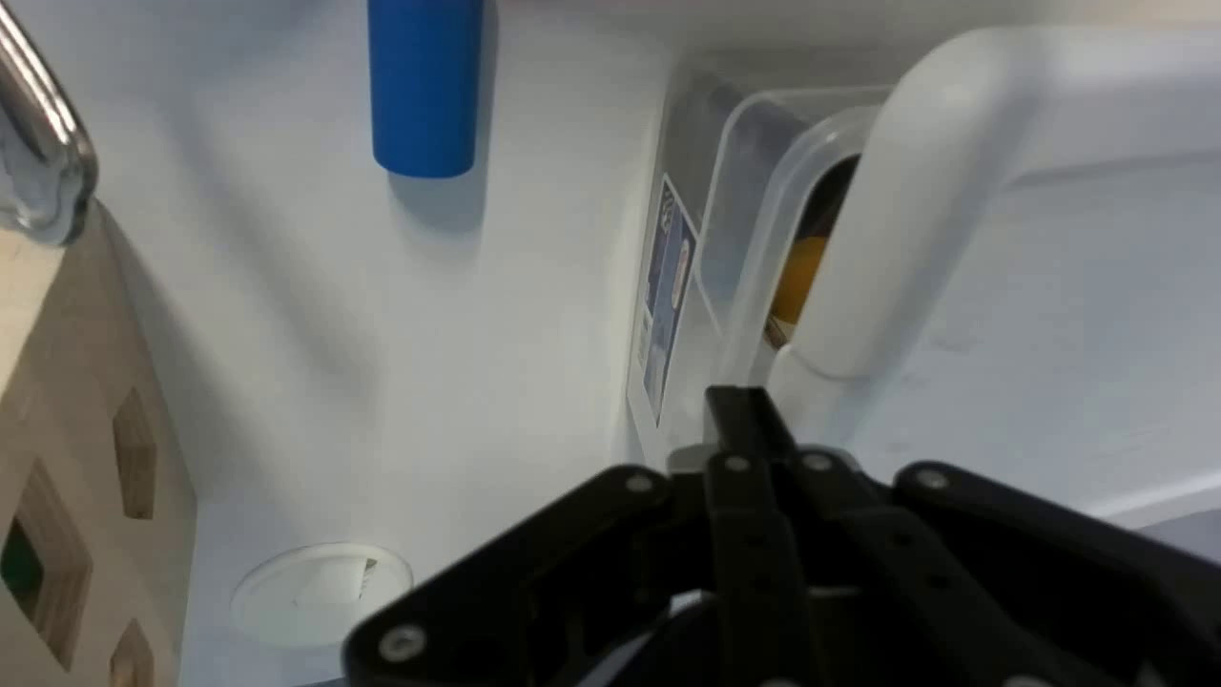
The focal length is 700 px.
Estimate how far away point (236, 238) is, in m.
0.23
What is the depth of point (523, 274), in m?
0.27
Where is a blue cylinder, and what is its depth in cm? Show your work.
Location: (425, 31)
Edge pixels: (371, 88), (478, 88)
Size in the image = 478 - 371 = 107 px
Actual size ≈ 2.9 cm
Distance = focal length × actual size / size in the image = 700 × 2.9 / 107 = 19.0 cm
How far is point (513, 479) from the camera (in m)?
0.34
